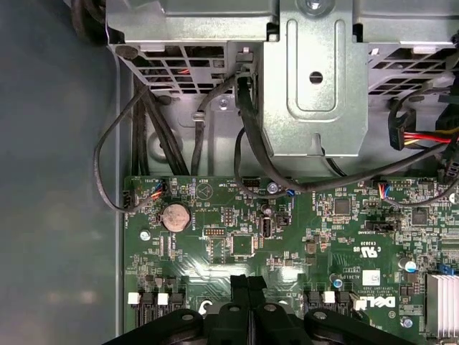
Edge to edge, the coin battery spans 0.021 meters.
The picture puts the metal drive cage at a depth of 0.129 meters.
The coin battery located at column 176, row 216 and the metal drive cage located at column 315, row 72 sit about 0.133 meters from each other.
The coin battery has a depth from the camera of 0.204 meters.
